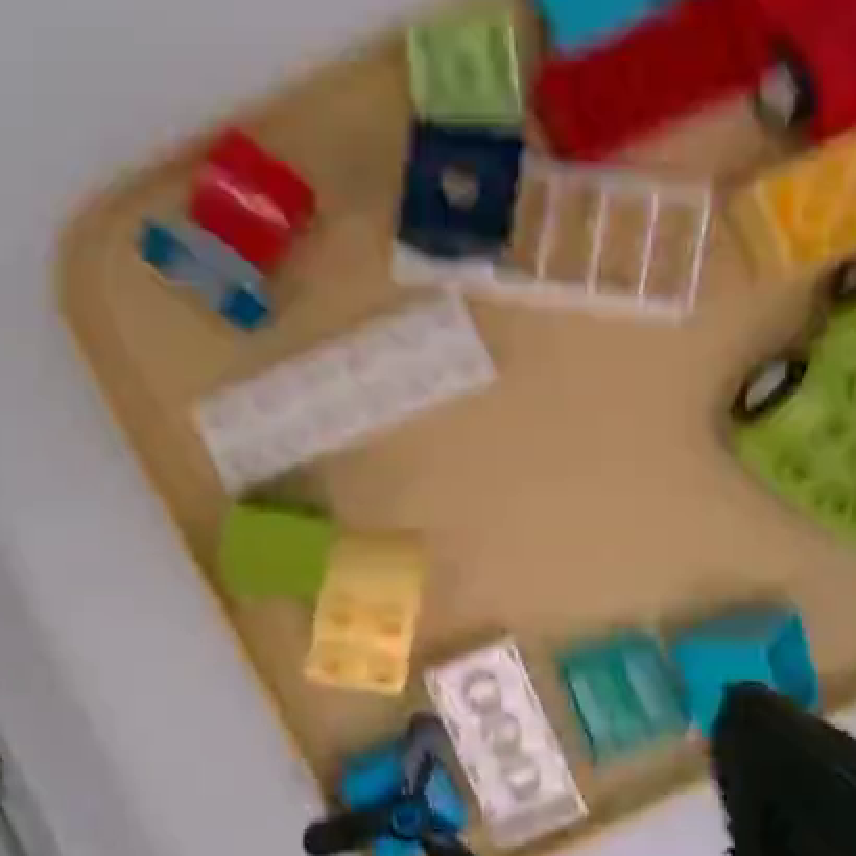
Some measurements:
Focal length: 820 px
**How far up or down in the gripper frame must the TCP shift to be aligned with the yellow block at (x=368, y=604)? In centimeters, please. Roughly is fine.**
10cm down

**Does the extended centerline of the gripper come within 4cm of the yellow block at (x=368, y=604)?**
no

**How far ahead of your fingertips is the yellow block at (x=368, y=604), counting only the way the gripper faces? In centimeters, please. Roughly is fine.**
around 15cm

